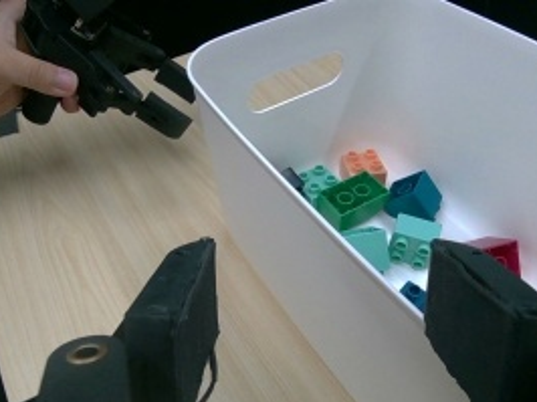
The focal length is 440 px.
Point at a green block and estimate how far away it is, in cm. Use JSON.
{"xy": [366, 237], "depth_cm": 30.8}
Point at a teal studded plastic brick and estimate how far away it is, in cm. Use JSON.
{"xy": [416, 231], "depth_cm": 30.9}
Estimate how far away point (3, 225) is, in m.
0.370
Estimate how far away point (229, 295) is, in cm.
32.2
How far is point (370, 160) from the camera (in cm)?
37.1
